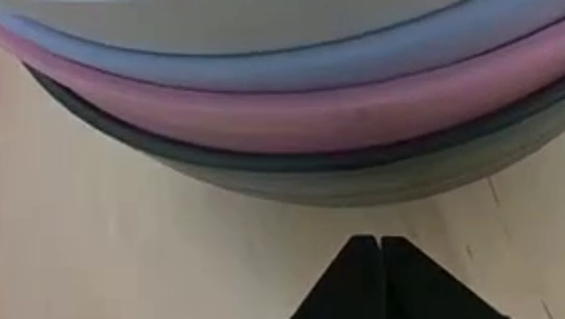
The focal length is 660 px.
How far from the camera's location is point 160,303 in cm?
17.4

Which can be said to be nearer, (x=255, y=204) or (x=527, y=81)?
(x=527, y=81)

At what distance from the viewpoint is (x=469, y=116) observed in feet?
0.30

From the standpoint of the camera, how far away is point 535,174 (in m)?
0.16

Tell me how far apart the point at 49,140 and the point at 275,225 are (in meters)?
0.08

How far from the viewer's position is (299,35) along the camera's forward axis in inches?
3.01

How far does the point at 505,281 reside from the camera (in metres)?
0.15

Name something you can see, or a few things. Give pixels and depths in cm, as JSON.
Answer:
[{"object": "black bowl", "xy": [495, 156], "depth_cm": 10.7}]

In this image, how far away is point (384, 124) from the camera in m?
0.09

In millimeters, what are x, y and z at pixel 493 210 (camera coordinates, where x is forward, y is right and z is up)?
(161, 53, -13)

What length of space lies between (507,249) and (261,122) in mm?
91

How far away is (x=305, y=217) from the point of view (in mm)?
173

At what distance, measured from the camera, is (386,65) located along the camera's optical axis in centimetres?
8.2

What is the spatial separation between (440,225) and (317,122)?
0.275 ft

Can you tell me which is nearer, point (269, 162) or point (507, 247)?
point (269, 162)

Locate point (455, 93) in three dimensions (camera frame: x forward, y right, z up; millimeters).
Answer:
(87, 23, 9)

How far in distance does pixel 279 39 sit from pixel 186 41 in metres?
0.01
